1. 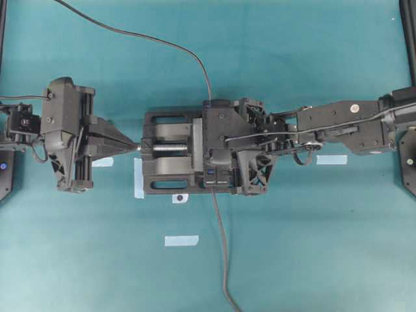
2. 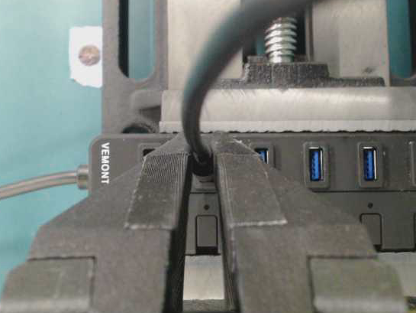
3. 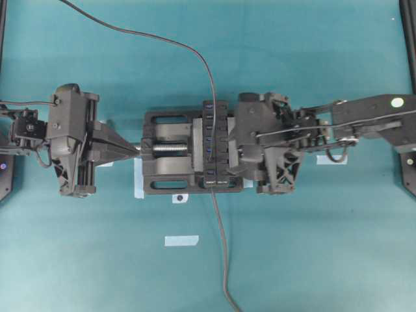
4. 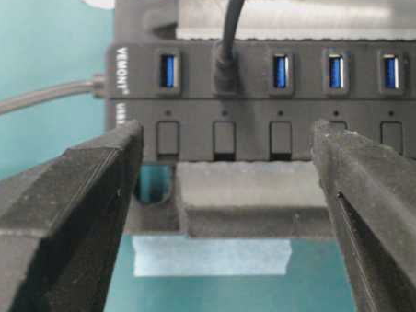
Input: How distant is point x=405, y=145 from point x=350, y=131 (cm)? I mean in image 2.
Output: 2.2 cm
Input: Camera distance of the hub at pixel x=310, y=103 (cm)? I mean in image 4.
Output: 22.1 cm
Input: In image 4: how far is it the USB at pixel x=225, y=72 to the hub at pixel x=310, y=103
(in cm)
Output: 3.9 cm
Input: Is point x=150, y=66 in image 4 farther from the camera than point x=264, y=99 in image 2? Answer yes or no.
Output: yes
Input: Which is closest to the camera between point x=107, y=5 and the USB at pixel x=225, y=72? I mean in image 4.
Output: the USB at pixel x=225, y=72
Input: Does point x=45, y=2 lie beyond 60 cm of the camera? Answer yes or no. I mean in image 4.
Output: no
